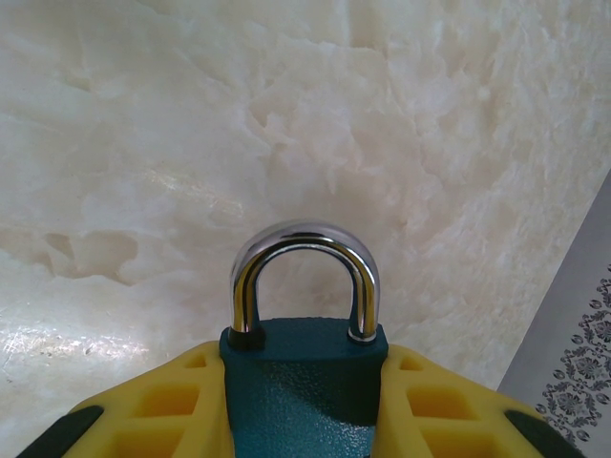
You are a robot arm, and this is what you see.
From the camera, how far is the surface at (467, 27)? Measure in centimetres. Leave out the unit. 27.5
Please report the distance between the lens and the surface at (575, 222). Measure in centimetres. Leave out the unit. 52.3
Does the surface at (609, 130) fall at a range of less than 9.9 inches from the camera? Nope
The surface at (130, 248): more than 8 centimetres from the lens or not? Yep
